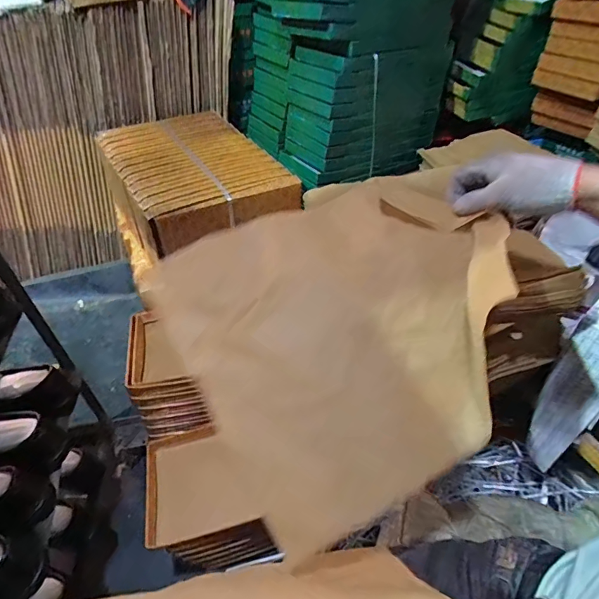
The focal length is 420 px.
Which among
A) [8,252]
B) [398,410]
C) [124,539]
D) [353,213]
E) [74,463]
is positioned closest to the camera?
[398,410]

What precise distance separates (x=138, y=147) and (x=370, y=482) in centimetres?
101.1

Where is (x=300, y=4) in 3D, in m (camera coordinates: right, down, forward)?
(0.003, -0.700, 1.003)

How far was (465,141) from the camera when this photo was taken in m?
1.146

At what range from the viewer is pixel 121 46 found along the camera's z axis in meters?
1.158

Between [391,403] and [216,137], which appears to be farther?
[216,137]

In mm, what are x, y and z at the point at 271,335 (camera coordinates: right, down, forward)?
(-30, 39, 451)

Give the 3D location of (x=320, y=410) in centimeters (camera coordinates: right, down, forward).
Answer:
(2.2, 11.9, 45.2)

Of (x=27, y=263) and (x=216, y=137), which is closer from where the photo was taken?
(x=216, y=137)

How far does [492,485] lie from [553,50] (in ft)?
3.625

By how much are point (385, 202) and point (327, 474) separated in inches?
12.76

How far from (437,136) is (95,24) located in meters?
1.128

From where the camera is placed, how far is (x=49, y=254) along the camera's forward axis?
1570 mm

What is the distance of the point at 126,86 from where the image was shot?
122.5cm

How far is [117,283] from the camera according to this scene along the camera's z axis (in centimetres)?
164.9

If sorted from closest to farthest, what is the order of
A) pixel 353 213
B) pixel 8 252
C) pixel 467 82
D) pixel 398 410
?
pixel 398 410, pixel 353 213, pixel 467 82, pixel 8 252

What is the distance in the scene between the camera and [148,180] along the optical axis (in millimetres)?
972

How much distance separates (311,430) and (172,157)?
85.1 centimetres

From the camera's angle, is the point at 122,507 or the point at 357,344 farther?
the point at 122,507

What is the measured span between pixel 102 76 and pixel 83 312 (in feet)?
2.854

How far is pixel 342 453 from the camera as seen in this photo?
1.478ft

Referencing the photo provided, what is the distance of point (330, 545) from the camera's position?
0.438 metres

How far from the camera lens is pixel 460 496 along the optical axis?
100.6 cm
